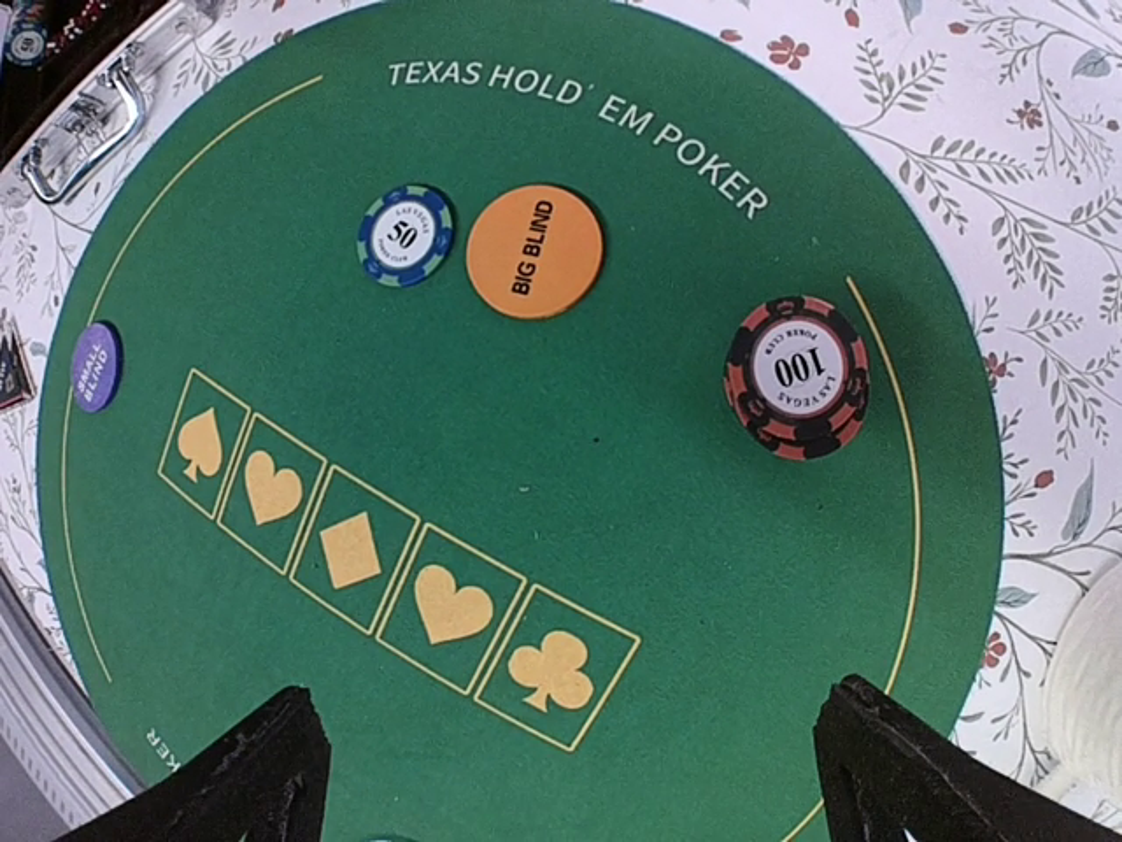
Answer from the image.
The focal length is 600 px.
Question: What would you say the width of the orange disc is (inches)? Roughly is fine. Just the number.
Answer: 2

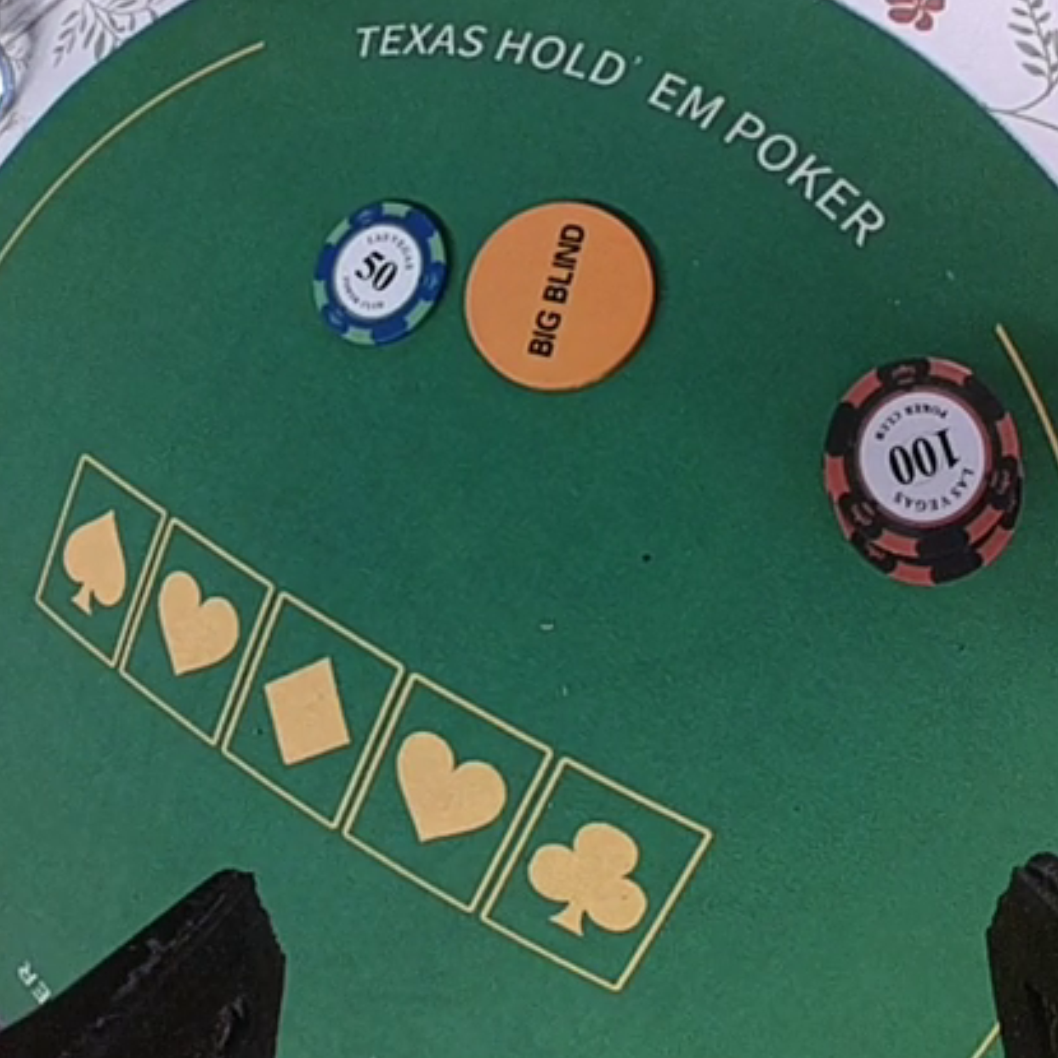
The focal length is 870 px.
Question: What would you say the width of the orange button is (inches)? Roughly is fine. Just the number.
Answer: 2

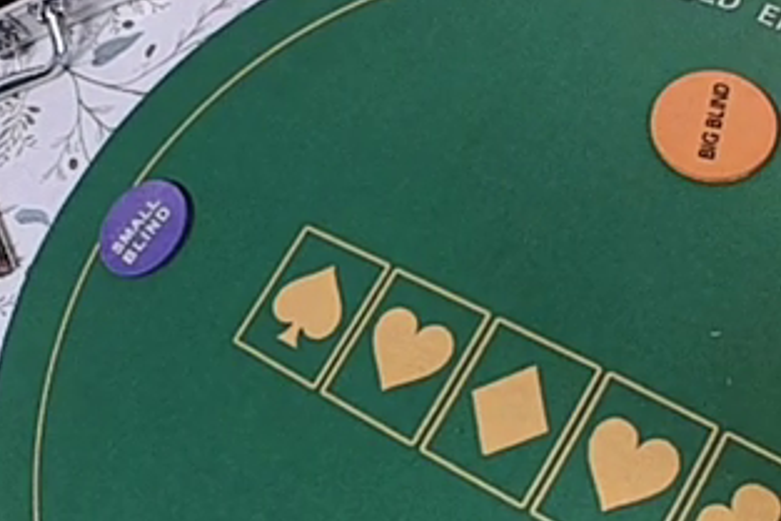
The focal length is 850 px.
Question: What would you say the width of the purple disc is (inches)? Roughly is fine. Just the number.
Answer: 2

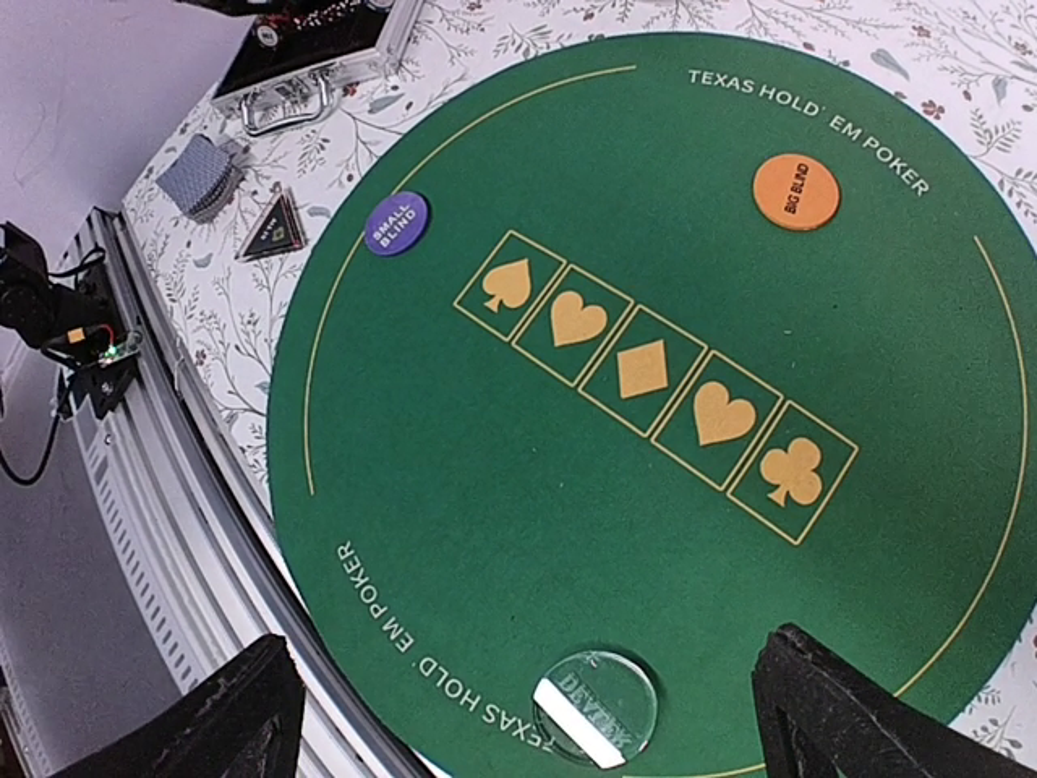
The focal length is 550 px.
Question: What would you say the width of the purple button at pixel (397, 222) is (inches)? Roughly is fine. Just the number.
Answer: 2

